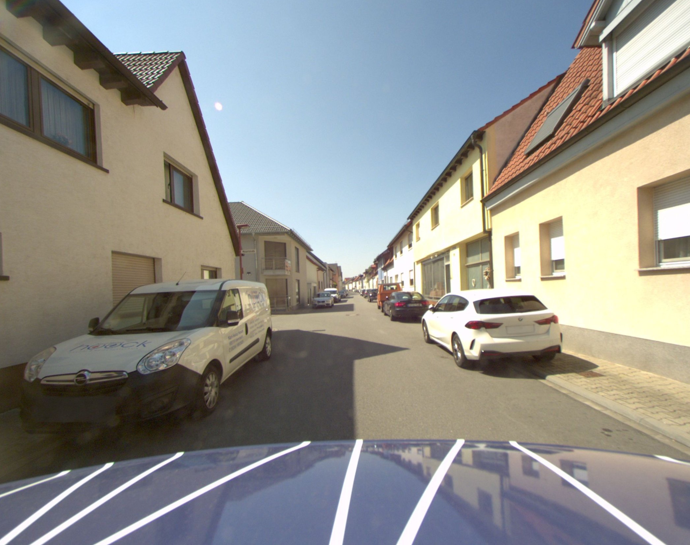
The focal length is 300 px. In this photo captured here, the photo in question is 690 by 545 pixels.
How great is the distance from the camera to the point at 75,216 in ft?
18.4

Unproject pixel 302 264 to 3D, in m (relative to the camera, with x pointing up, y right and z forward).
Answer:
(0.73, -3.99, 29.34)

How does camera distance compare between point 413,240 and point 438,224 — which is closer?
point 438,224

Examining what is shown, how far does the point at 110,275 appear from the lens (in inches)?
257

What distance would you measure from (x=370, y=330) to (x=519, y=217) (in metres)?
6.65

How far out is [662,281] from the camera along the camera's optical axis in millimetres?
3962

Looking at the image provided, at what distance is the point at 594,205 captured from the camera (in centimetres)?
532

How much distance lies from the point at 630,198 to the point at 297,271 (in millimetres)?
24004

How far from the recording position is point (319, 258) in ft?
201

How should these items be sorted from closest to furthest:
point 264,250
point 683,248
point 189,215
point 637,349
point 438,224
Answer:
point 683,248 → point 637,349 → point 189,215 → point 438,224 → point 264,250

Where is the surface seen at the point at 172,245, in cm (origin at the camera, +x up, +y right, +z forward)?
(70, -465, 846)

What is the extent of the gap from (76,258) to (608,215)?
930cm

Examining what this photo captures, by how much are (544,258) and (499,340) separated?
3.30 meters

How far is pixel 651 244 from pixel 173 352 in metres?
6.89

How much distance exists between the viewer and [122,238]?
6.70 metres

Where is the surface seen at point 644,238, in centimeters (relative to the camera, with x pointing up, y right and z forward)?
(51, 458, 437)

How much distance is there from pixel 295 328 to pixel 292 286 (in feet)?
36.3

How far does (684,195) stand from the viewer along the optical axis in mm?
4022

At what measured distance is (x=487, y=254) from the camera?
10.7 m

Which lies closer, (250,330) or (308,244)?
(250,330)

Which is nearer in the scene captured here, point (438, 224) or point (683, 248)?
point (683, 248)

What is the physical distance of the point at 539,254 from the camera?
6928 millimetres

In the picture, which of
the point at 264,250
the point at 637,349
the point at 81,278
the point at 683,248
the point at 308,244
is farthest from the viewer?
the point at 308,244
